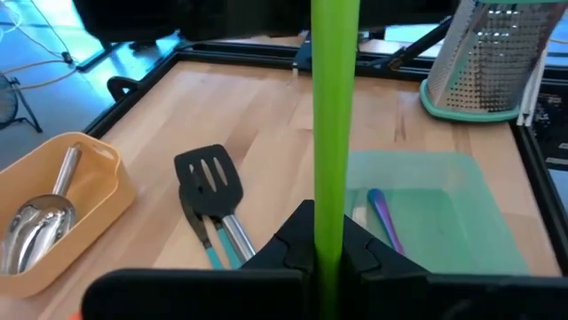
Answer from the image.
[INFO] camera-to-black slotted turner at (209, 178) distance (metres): 0.425
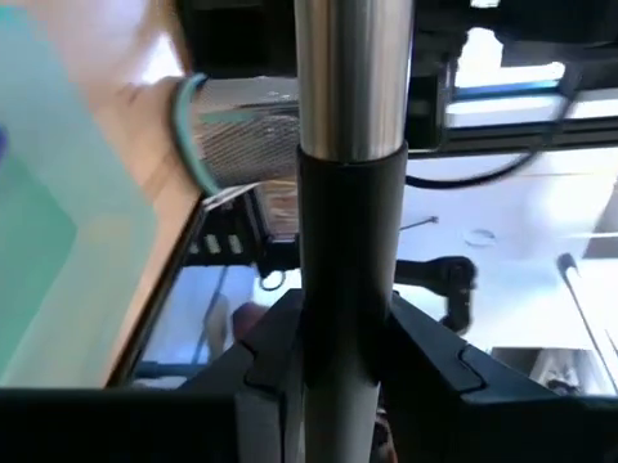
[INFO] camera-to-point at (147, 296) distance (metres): 0.451
